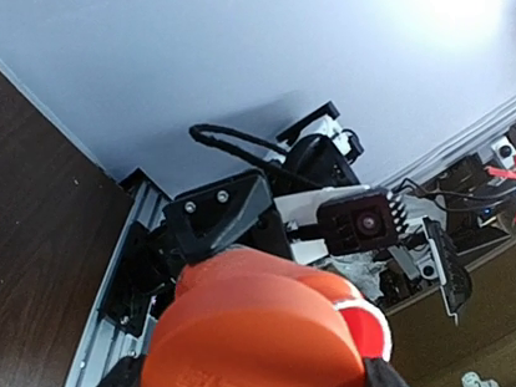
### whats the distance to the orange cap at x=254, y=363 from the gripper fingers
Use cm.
1.5 centimetres from the fingertips.

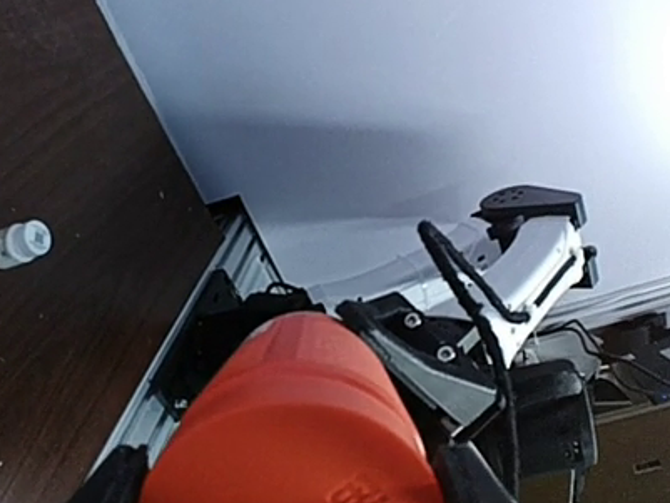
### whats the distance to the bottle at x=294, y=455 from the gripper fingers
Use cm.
2.0 centimetres from the fingertips.

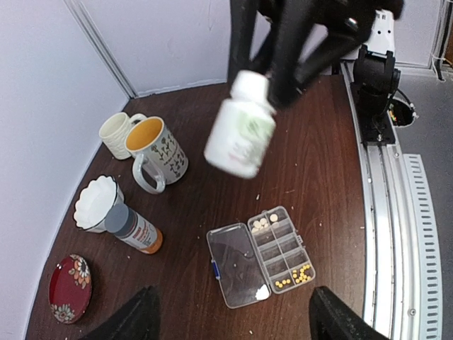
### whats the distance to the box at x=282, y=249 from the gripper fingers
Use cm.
26.2 centimetres from the fingertips.

